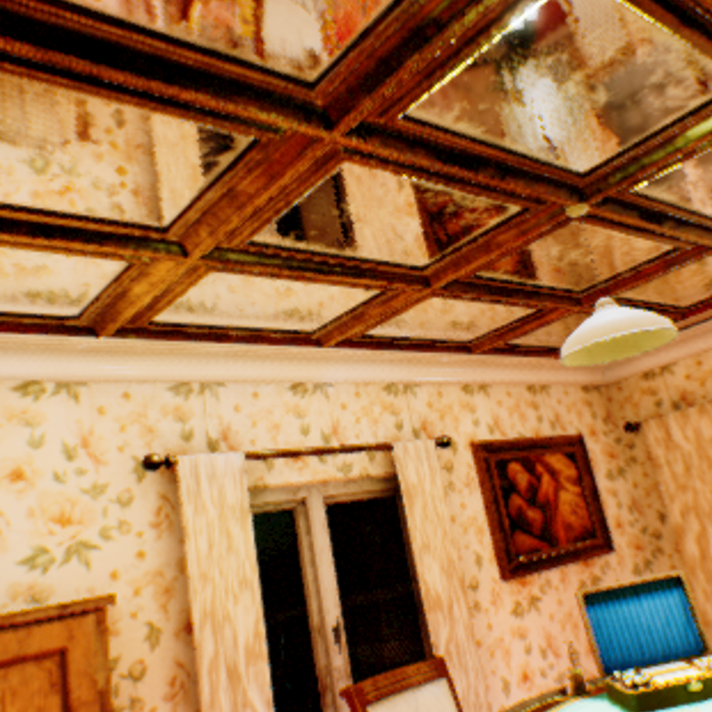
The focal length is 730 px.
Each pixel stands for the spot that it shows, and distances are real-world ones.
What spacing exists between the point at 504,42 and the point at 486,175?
728 mm

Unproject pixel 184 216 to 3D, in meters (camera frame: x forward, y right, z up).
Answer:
(2.74, -0.64, 0.53)

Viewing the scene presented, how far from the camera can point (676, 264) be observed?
14.1 feet

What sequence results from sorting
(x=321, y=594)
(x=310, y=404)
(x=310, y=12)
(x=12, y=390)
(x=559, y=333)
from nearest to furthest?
(x=310, y=12)
(x=12, y=390)
(x=321, y=594)
(x=310, y=404)
(x=559, y=333)

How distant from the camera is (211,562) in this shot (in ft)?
12.7

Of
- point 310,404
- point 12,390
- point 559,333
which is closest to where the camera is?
point 12,390

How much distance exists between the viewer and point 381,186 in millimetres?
2824

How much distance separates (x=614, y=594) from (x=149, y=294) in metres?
2.42

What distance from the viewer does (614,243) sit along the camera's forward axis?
3.91 meters

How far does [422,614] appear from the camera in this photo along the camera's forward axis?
4.94 m

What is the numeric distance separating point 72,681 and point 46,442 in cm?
125

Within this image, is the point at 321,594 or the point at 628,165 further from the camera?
the point at 321,594

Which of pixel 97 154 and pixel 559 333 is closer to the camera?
pixel 97 154

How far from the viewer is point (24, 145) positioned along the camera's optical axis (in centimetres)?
219

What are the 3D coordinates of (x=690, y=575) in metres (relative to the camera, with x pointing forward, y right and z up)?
(6.25, 2.83, -1.83)

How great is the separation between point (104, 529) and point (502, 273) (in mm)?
2471

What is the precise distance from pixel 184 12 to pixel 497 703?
4.66m

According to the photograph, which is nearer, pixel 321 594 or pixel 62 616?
pixel 62 616

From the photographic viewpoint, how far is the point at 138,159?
2.36 meters

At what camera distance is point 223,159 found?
244 centimetres

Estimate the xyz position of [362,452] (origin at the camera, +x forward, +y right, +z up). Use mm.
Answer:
(4906, 54, -618)

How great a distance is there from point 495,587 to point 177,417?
261cm

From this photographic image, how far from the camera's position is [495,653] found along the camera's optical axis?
5080 millimetres
